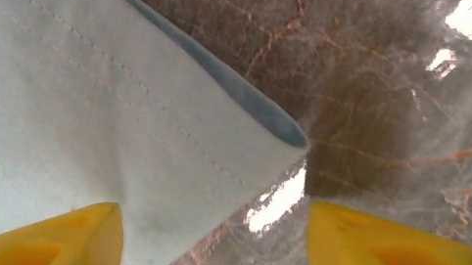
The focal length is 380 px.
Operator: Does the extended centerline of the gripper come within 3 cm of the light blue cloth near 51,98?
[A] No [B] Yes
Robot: [A]
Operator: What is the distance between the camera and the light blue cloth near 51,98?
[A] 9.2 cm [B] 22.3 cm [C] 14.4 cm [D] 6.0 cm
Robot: [A]
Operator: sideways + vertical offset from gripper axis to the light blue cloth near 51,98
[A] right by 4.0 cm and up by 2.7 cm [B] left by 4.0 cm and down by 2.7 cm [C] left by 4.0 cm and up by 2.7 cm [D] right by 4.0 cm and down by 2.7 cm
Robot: [C]
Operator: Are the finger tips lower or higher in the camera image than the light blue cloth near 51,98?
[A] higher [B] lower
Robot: [B]
